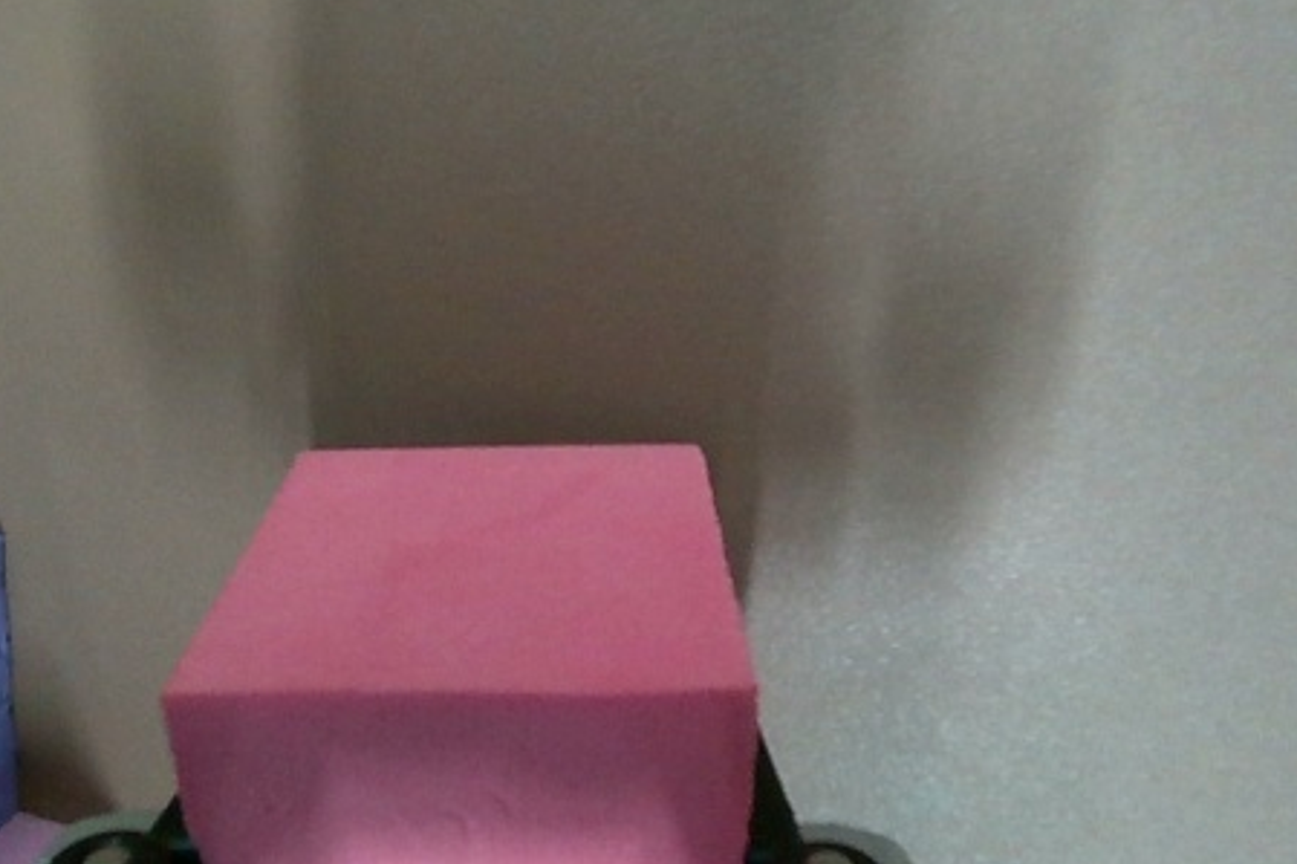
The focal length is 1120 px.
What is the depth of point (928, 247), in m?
0.154
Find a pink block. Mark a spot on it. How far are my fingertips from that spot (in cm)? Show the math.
Where the fingertips would meet: at (499, 794), depth ≈ 16.4 cm
Pink block: at (460, 703), depth ≈ 11.0 cm
Ahead = object depth - fingertip depth = 11.0 - 16.4 = -5.4 cm
Right of the fingertips ≈ 0.0 cm
Down from the fingertips ≈ -2.9 cm
Straight-line distance = √(ahead² + right² + down²) = √((-5.4)² + 0.0² + (-2.9)²) = 6.1 cm
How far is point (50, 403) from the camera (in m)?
0.194
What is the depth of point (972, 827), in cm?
17.6
